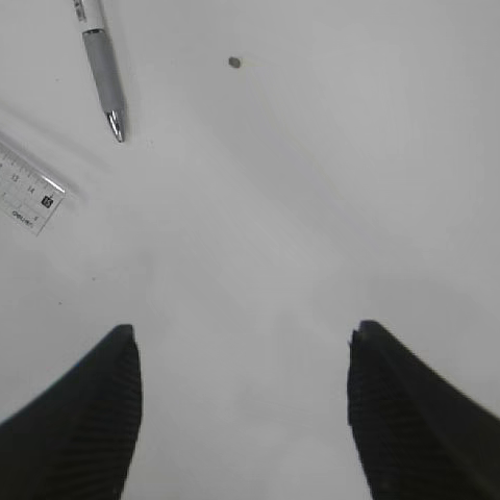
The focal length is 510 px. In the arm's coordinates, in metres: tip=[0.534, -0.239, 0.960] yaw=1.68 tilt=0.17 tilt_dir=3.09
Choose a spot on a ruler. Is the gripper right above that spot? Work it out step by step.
Ruler: pixel (13, 182)
Where the gripper would land: (228, 199)
Gap right in the image ≈ -0.109 m
Gap up in the image ≈ 0.012 m
Image right, in the arm's axes = (cos(yaw), sin(yaw)) = (cos(1.68), sin(1.68)) = (-0.109, 0.994)
Image up, in the arm's axes = (-sin(yaw), cos(yaw)) = (-0.994, -0.109)
Move = gap right × image right + gap up × image up = -0.109 × (-0.109, 0.994) + 0.012 × (-0.994, -0.109) = (0.000, -0.110) m
Target = tip + move = (0.534, -0.239) + (0.000, -0.110) = (0.534, -0.349) m
Distance to move = √(0.000² + (-0.110)²) = 0.110 m
Lined up (within 0.02 m)? 0.110 ≥ 0.02, so no
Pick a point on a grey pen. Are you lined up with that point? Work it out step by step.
Grey pen: pixel (103, 83)
Where the gripper would land: (228, 199)
Gap right in the image ≈ -0.063 m
Gap up in the image ≈ 0.060 m
Image right, in the arm's axes = (cos(yaw), sin(yaw)) = (cos(1.68), sin(1.68)) = (-0.109, 0.994)
Image up, in the arm's axes = (-sin(yaw), cos(yaw)) = (-0.994, -0.109)
Move = gap right × image right + gap up × image up = -0.063 × (-0.109, 0.994) + 0.060 × (-0.994, -0.109) = (-0.053, -0.069) m
Target = tip + move = (0.534, -0.239) + (-0.053, -0.069) = (0.481, -0.308) m
Distance to move = √((-0.053)² + (-0.069)²) = 0.087 m
Lined up (within 0.02 m)? 0.087 ≥ 0.02, so no
